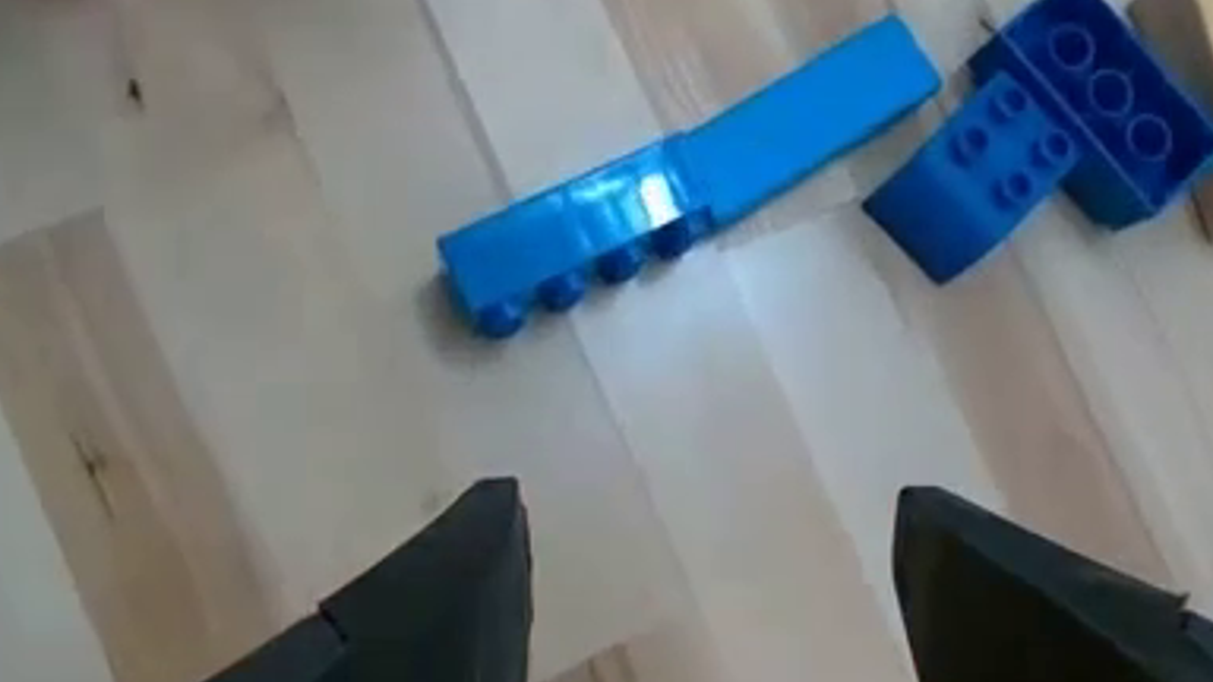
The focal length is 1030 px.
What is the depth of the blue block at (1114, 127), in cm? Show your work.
True span: about 6.6 cm
Endpoints: (1016, 16), (1177, 198)
Span in pixels = sqrt((1177 - 1016)^2 + (198 - 16)^2) = 243 px
Distance = focal length * true span / span in pixels = 1030 * 6.6 / 243 = 28.0 cm
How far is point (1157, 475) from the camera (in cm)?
28.5
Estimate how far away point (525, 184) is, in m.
0.270
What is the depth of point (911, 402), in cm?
27.8
